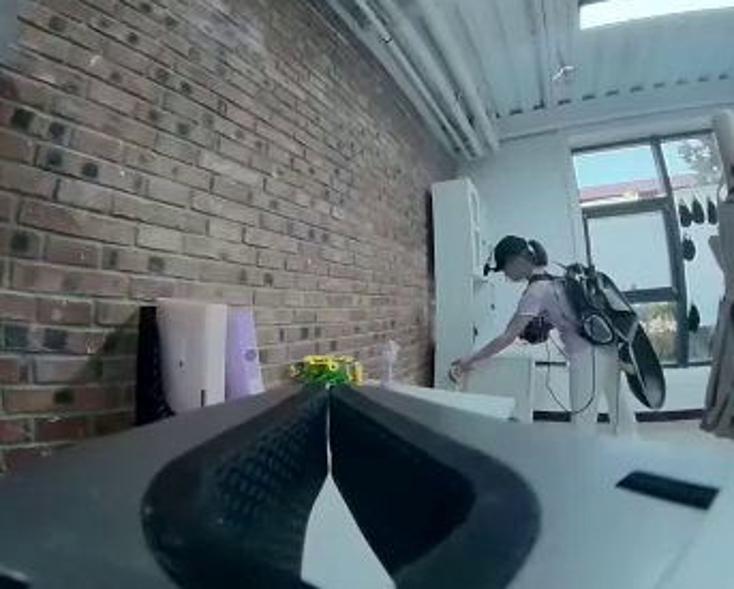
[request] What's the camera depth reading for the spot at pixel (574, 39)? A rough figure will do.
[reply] 1.9 m
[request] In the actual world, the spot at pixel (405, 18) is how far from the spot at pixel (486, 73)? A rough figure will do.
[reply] 1.4 m
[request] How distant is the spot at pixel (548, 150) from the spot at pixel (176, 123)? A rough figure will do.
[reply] 3.6 m
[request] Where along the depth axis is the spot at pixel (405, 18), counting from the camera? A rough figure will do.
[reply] 1.4 m
